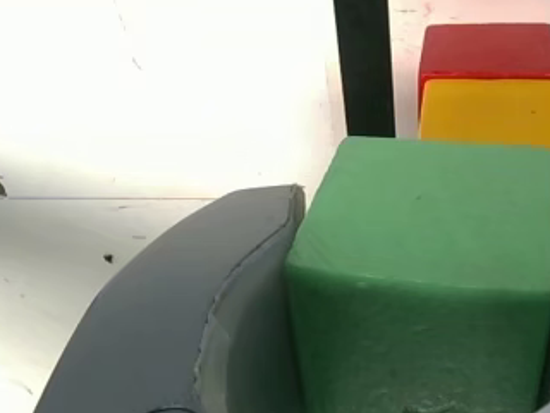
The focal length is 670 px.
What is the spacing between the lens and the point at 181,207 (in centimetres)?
29.3

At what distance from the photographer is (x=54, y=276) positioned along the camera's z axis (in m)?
0.34

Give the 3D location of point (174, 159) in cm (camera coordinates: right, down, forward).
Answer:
(-4.1, -1.9, 27.9)

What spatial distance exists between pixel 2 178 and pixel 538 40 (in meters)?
0.23

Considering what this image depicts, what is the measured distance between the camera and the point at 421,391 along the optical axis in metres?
0.10

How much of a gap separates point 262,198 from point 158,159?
0.574 ft

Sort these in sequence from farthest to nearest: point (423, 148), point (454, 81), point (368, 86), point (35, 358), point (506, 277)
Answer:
point (35, 358) > point (368, 86) > point (454, 81) > point (423, 148) > point (506, 277)

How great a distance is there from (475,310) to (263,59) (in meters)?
0.17

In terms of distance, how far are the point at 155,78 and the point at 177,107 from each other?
0.01m

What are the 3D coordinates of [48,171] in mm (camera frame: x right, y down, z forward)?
(-98, -15, 299)

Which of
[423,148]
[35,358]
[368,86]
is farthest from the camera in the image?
[35,358]

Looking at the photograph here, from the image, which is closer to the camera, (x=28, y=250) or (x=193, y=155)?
(x=193, y=155)

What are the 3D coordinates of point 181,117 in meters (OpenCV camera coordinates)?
(-0.036, -0.034, 0.267)

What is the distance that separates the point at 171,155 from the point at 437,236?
0.629ft

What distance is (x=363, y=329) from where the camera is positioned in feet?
0.33

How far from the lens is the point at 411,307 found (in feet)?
0.31

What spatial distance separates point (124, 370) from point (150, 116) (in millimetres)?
200

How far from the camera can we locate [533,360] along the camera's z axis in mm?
94

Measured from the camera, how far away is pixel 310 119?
254 millimetres

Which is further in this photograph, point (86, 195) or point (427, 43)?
point (86, 195)

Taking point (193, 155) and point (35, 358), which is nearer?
point (193, 155)

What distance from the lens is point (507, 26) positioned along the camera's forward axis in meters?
0.21

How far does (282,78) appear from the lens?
24.7 cm
